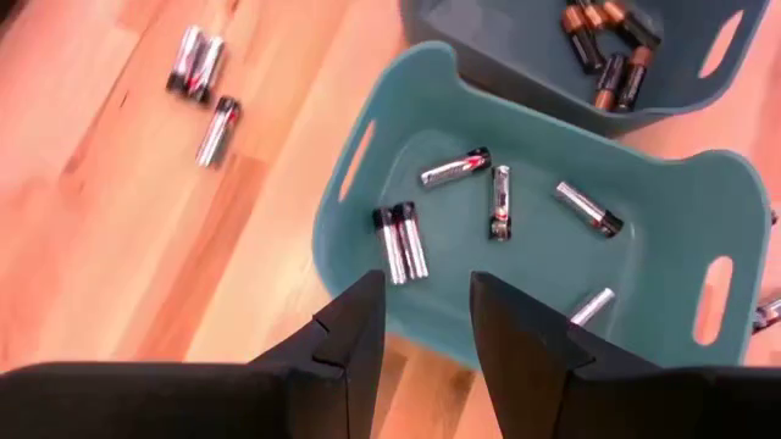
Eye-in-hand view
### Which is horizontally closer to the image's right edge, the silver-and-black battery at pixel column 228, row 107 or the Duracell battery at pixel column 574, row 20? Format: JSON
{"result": "the Duracell battery"}

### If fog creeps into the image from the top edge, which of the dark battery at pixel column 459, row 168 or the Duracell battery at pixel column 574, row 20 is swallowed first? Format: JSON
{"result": "the Duracell battery"}

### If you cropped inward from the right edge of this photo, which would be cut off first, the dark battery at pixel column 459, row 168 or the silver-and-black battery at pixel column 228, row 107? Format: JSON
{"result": "the dark battery"}

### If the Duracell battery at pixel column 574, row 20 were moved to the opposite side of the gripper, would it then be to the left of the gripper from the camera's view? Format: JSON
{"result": "yes"}

